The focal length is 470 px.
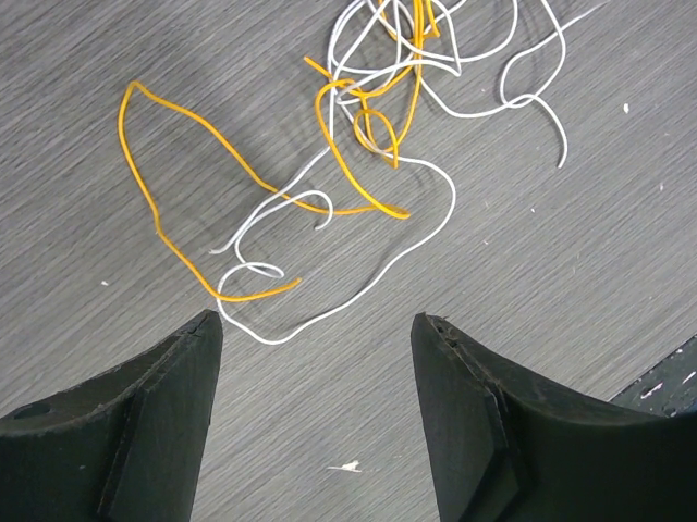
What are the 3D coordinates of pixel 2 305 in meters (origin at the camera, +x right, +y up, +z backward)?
(-0.166, -0.021, -0.217)

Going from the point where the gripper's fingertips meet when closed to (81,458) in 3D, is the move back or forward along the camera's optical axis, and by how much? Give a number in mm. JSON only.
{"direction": "back", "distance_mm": 90}

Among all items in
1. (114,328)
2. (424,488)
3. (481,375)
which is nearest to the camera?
(481,375)

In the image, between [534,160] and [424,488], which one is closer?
[534,160]

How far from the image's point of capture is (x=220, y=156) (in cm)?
22.6

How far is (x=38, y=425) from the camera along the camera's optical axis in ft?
0.193

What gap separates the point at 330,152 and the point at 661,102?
0.208 m

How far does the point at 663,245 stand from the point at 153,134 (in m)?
0.326

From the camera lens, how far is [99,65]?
7.88 inches

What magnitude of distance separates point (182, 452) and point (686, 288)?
367 millimetres

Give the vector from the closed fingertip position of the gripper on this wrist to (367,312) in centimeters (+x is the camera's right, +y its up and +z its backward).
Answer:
(1.9, -1.1, -12.5)

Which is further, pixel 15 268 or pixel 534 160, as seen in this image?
pixel 534 160

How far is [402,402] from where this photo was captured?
301 millimetres

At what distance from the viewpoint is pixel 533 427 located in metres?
0.067

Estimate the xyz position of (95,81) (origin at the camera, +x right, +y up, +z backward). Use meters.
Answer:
(-0.111, 0.079, -0.201)

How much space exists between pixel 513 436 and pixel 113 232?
0.207 meters

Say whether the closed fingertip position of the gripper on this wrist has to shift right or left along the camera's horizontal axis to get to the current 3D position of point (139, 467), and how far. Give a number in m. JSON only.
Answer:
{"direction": "left", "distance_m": 0.027}

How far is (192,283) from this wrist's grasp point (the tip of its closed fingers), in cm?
11.6

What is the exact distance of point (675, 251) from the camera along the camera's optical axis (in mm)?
328

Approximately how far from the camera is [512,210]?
28.1 centimetres

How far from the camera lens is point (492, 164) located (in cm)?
26.8

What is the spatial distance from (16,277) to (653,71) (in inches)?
14.27

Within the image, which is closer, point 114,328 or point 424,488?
point 114,328

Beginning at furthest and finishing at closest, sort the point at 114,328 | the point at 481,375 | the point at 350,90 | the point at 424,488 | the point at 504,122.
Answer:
the point at 424,488 > the point at 504,122 > the point at 114,328 > the point at 350,90 > the point at 481,375

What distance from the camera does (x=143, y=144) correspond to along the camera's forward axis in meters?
0.214

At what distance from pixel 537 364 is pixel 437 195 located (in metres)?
0.146

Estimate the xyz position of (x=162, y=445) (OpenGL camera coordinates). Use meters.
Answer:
(-0.036, -0.036, -0.090)
